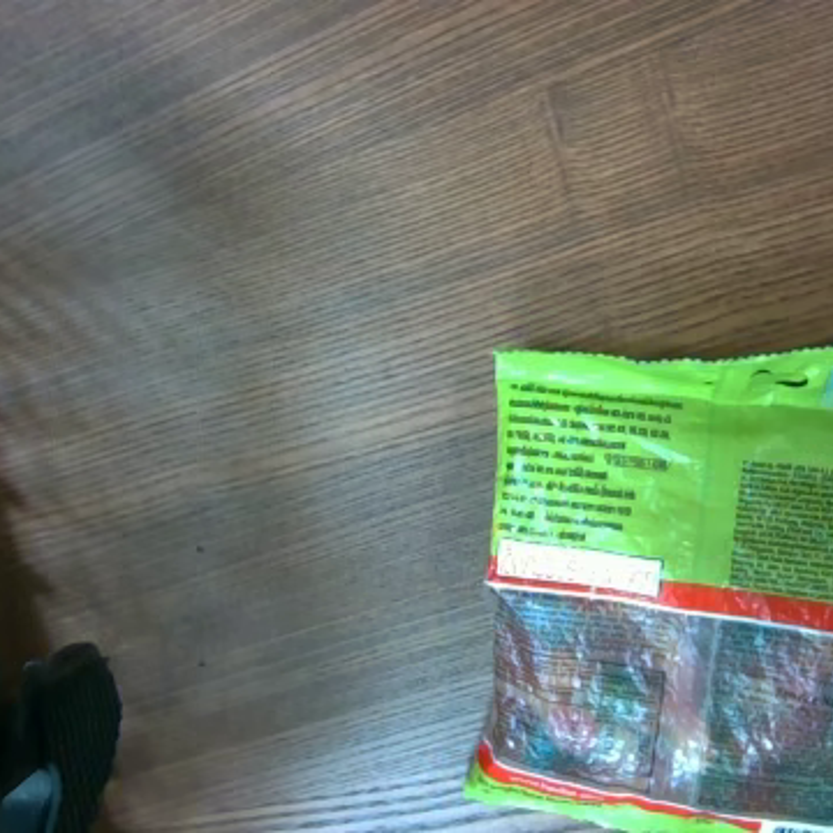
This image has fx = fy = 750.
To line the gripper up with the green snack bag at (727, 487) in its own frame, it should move 7 centimeters to the right and 4 centimeters down.
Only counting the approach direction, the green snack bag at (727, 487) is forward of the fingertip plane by 12 centimeters.
